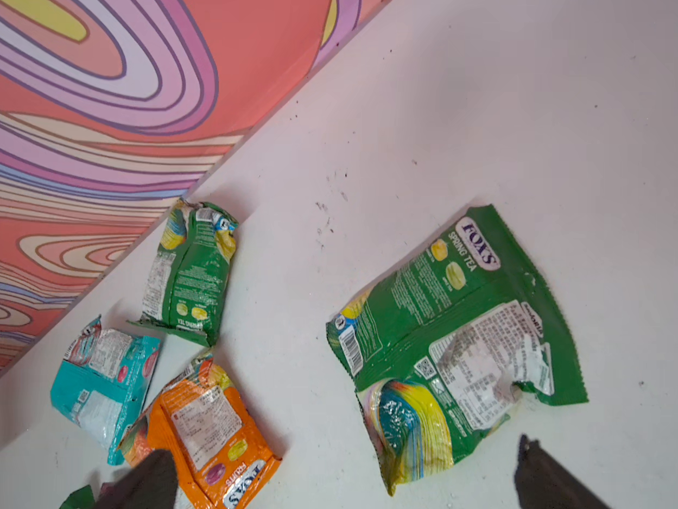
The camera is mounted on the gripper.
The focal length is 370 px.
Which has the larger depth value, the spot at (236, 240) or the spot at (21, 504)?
spot at (21, 504)

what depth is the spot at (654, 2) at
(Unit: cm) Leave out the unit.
26.5

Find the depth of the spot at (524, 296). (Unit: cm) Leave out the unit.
23.2

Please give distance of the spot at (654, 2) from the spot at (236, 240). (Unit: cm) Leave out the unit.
41.6

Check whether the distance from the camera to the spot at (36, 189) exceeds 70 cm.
No

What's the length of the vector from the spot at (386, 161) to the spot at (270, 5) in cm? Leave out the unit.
21.7

